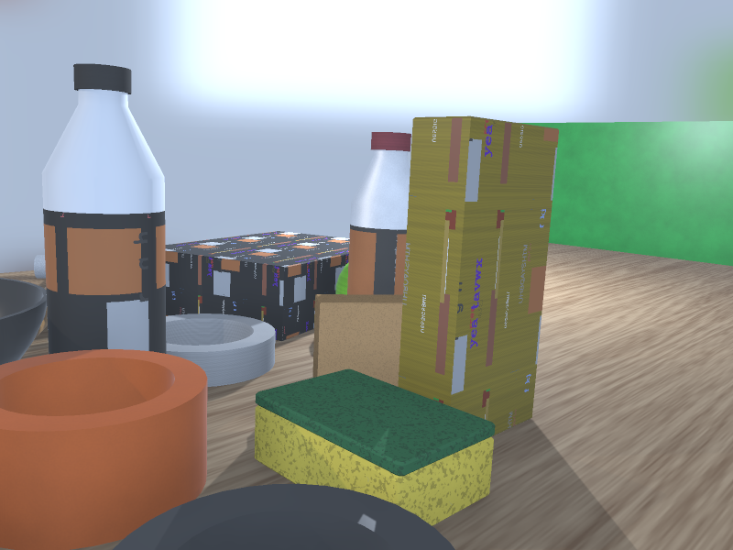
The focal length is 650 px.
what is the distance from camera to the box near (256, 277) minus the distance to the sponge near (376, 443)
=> 10.9 inches.
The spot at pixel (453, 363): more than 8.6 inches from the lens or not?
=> Yes.
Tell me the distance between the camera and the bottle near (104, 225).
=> 13.6 inches.
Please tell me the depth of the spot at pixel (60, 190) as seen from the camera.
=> 13.5 inches.
